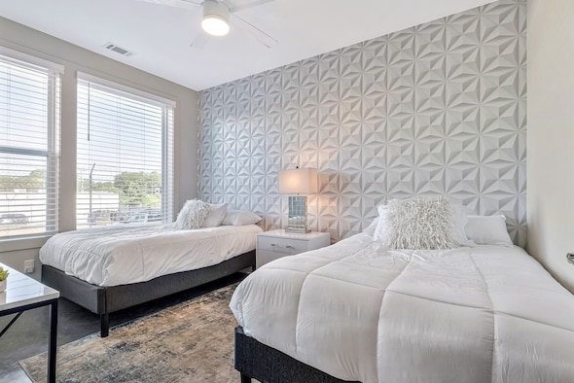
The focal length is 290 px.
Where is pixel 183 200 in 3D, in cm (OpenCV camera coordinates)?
(-162, 14, 452)

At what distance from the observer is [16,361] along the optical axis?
186 cm

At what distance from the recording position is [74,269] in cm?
241

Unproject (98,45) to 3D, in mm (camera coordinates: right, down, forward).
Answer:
(-2126, -1654, 3272)

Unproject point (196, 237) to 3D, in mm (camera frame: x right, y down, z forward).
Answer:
(-930, 473, 2960)

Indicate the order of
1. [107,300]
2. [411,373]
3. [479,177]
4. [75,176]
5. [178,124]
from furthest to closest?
[178,124]
[75,176]
[479,177]
[107,300]
[411,373]

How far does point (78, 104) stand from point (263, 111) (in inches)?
85.2

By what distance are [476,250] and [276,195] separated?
238cm

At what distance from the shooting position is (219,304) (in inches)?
110

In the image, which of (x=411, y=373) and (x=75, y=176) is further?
(x=75, y=176)

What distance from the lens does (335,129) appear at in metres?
3.37

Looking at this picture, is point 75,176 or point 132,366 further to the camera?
point 75,176

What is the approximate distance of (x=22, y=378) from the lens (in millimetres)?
1692

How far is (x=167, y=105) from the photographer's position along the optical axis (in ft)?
14.1

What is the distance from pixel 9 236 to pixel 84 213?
667 millimetres

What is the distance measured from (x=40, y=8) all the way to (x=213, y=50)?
1.56 meters

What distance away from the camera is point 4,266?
167 cm

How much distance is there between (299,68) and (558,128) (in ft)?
8.92

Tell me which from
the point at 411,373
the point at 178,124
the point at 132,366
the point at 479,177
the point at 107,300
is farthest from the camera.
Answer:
the point at 178,124

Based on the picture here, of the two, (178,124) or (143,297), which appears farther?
(178,124)

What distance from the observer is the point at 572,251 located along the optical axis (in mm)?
1378

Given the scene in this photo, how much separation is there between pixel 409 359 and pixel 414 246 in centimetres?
120

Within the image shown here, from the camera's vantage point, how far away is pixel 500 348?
818mm
